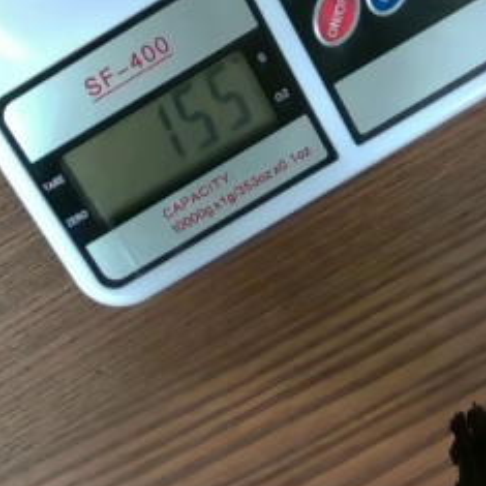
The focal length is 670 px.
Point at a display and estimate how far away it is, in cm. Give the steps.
Location: (209, 114)
Edge pixels: (84, 192), (259, 86)
Size in pixels = sqrt((259 - 84)^2 + (192 - 86)^2) = 205 px
True size ≈ 5.0 cm
Distance = focal length * true size / size in pixels = 670 * 5.0 / 205 = 16.3 cm
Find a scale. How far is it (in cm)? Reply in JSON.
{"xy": [191, 79], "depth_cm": 16.2}
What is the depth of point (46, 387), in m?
0.191
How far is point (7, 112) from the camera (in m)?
0.161
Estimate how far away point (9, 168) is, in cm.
16.4
